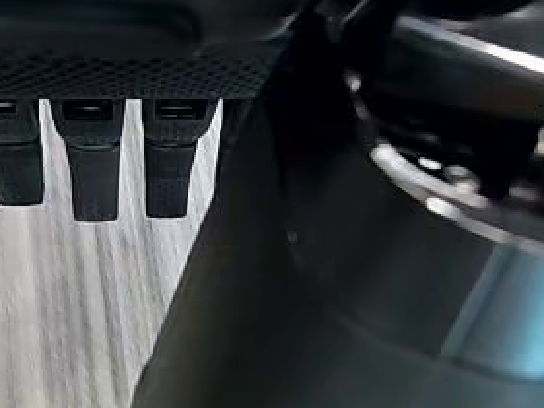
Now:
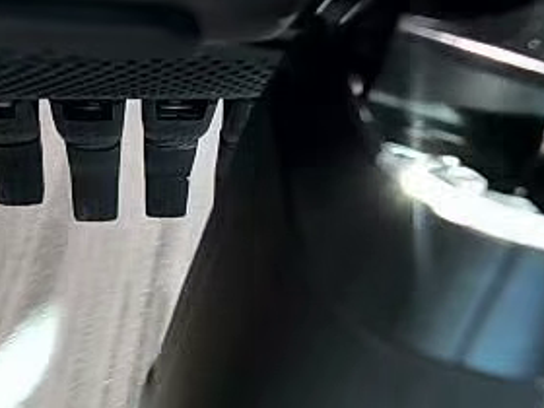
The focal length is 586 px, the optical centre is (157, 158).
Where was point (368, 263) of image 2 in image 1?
on the gripper
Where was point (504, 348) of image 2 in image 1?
moved
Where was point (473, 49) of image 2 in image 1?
moved
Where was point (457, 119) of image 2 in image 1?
moved
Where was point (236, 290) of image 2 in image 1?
on the gripper
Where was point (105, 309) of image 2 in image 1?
hidden
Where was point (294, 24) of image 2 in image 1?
on the gripper
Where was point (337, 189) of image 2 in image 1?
on the gripper
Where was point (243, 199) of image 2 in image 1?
on the gripper
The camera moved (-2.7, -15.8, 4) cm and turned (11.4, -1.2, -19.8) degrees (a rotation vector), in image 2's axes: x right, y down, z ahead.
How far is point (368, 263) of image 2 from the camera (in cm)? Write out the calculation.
Same point in image 1: it moves with the camera, so can't triangulate
Estimated depth ~ 6.3 cm
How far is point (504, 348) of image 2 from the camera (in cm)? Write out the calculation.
Same point in image 1: it moved, so can't triangulate
Estimated depth ~ 6.0 cm
